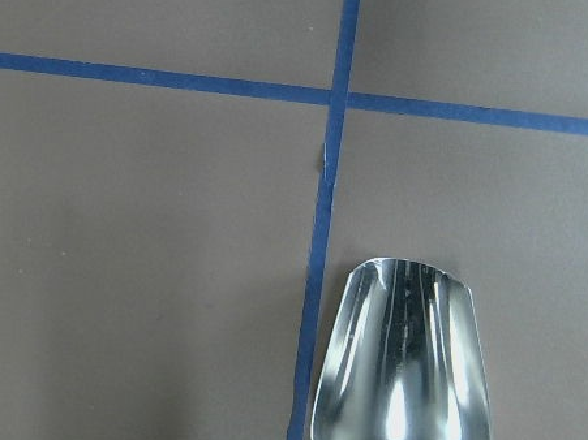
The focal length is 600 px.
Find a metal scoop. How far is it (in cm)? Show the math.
Location: (400, 409)
Edges: (314, 403), (488, 403)
Apparent size = 488 - 314 = 174 px
Actual size ≈ 9.9 cm
Depth = focal length × actual size / apparent size = 600 × 9.9 / 174 = 34.1 cm
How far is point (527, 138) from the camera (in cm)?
36.5
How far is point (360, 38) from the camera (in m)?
0.372
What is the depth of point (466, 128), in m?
0.367
